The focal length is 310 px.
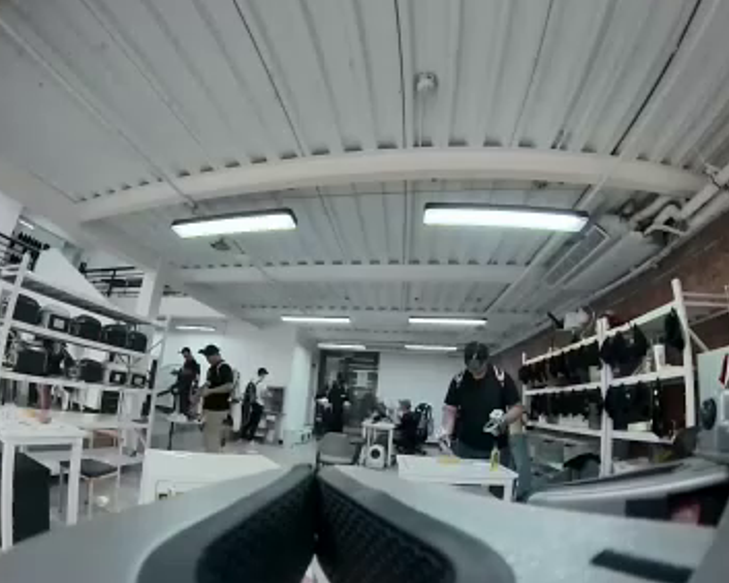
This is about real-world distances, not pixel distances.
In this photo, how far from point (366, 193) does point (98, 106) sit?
2.20 meters

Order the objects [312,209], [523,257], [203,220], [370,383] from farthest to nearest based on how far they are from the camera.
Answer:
[370,383] → [523,257] → [312,209] → [203,220]

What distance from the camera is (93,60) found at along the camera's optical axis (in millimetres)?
1197

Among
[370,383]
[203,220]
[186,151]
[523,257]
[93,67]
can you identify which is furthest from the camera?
[370,383]

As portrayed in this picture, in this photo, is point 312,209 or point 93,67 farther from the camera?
point 312,209

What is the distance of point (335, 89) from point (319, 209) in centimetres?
133.8

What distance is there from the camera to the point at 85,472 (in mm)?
1489

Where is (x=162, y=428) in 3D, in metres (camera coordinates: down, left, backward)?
(2.132, 3.095, -3.897)

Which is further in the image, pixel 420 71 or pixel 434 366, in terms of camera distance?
pixel 434 366

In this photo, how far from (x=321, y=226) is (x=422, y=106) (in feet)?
5.55

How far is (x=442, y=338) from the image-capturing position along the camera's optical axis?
556.4 centimetres

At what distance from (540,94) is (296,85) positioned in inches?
57.16

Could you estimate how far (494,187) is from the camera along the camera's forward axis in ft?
8.29

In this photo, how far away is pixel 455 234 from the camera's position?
3318 millimetres

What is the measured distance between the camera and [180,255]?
152.32 inches

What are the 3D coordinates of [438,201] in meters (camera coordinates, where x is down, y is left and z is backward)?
(-0.802, -0.671, -2.762)

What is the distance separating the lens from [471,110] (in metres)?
1.83

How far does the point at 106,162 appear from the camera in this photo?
2.04 meters

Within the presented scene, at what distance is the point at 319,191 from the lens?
8.727 feet

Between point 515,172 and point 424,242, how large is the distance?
153.9cm

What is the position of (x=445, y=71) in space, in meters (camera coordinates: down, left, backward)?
(-1.233, -0.483, -1.579)

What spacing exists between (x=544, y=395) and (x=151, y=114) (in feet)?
16.27

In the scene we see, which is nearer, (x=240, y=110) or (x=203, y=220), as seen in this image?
(x=240, y=110)
